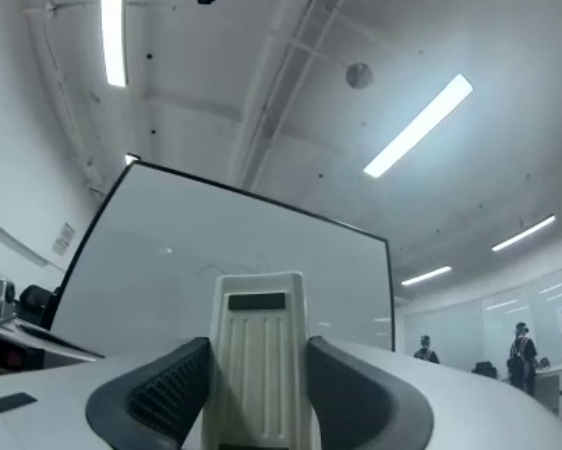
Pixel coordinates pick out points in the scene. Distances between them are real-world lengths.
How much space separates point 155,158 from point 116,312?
3.099 m

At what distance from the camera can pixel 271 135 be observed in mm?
2451

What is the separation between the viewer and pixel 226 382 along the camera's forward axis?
88 mm

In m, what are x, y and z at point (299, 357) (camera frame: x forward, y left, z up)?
(0.095, -0.010, -0.066)

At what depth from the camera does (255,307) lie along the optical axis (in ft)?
0.323

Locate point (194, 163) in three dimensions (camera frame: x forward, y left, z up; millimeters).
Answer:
(2977, 1304, 942)

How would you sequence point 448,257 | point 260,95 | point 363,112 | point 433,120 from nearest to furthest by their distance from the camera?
point 433,120 → point 260,95 → point 363,112 → point 448,257

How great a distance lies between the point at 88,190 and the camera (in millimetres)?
2671

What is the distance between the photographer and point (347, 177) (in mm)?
3162

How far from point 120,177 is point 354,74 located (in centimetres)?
154.1

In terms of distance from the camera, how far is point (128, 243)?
1.883 feet

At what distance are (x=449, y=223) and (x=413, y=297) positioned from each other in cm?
294.1

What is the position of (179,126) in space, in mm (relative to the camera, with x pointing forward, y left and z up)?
(2397, 1296, 1291)

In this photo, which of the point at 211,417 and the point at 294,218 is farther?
the point at 294,218

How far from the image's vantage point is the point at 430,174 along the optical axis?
2855 millimetres

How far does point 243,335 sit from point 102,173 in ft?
12.950

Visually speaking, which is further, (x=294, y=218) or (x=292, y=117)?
(x=292, y=117)

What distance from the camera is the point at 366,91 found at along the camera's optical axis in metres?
2.043

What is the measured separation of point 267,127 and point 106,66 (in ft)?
5.705

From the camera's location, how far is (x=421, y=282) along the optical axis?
210.85 inches

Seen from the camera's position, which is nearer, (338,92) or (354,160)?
(338,92)

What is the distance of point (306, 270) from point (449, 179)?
342.7 centimetres

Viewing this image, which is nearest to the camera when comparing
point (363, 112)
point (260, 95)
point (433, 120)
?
point (433, 120)
